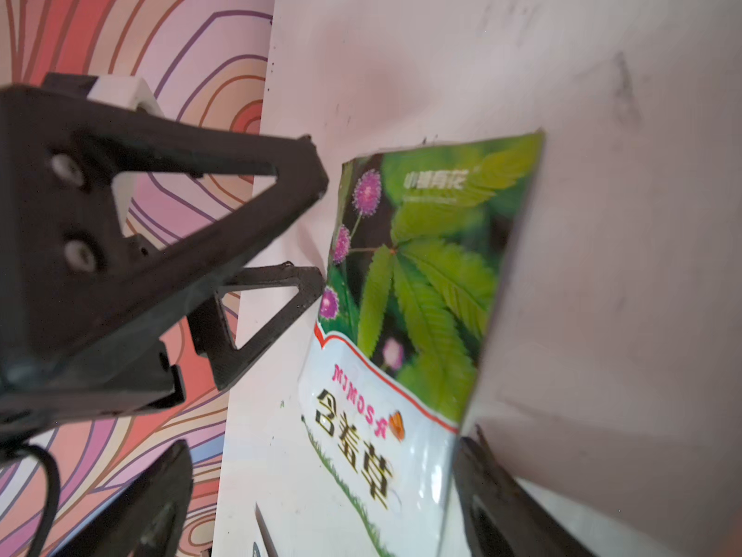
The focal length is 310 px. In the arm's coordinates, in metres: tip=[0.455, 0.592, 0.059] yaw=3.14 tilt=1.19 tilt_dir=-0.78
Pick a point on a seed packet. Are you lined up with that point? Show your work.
Seed packet: at (429, 204)
Where the gripper would land if lowered straight down: (424, 441)
Offset right in the picture ≈ 0.014 m
Offset up in the picture ≈ 0.081 m
Picture right, in the arm's axes = (cos(yaw), sin(yaw)) = (cos(3.14), sin(3.14)) = (-1.000, 0.002)
Picture up, in the arm's axes = (-sin(yaw), cos(yaw)) = (-0.002, -1.000)
Move = offset right * picture right + offset up * picture up = 0.014 * (-1.000, 0.002) + 0.081 * (-0.002, -1.000) = (-0.014, -0.081) m
Goal = tip + move = (0.455, 0.592) + (-0.014, -0.081) = (0.441, 0.511) m
Distance to move = sqrt((-0.014)^2 + (-0.081)^2) = 0.082 m
Lined up (within 0.02 m)? 0.082 >= 0.02, so no
